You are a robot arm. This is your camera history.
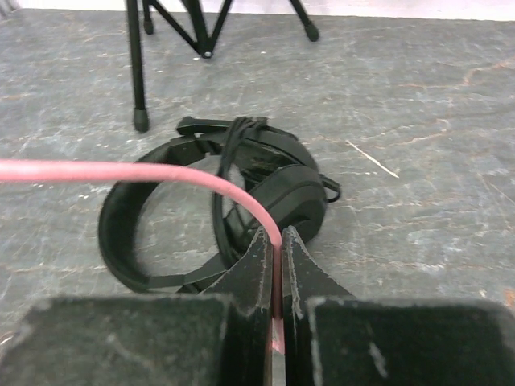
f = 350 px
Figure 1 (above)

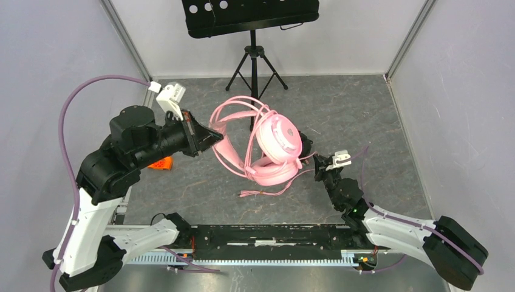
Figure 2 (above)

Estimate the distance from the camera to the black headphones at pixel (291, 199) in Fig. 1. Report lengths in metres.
0.229 meters
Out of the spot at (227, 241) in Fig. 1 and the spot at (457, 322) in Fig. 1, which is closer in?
the spot at (457, 322) in Fig. 1
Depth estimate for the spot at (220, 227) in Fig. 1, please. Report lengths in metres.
0.227 meters
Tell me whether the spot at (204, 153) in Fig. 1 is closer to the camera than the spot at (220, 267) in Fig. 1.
no
